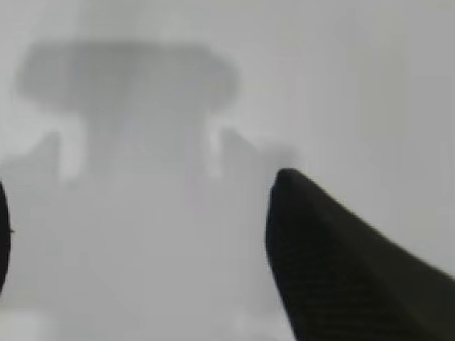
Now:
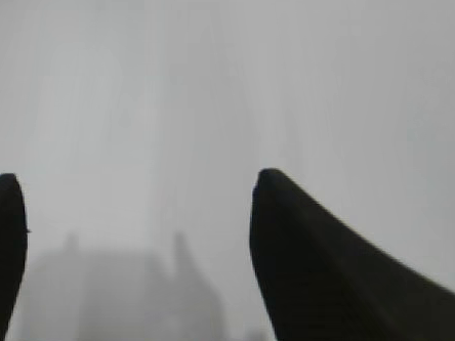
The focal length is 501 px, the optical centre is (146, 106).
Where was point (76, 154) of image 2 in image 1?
out of view
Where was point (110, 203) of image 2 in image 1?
out of view
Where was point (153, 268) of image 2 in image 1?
out of view
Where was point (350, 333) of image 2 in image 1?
on the gripper
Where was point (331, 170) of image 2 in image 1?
out of view
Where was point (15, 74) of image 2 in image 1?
out of view
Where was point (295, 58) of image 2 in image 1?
out of view
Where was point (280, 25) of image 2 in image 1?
out of view
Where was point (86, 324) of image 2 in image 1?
out of view
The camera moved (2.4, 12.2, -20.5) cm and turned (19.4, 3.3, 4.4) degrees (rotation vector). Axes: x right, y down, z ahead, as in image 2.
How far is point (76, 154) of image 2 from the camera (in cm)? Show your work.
Match in image 1: out of view, so can't triangulate
Depth by eye ≈ 32.2 cm
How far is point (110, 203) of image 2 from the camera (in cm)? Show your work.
Match in image 1: out of view, so can't triangulate
Depth by eye ≈ 30.3 cm
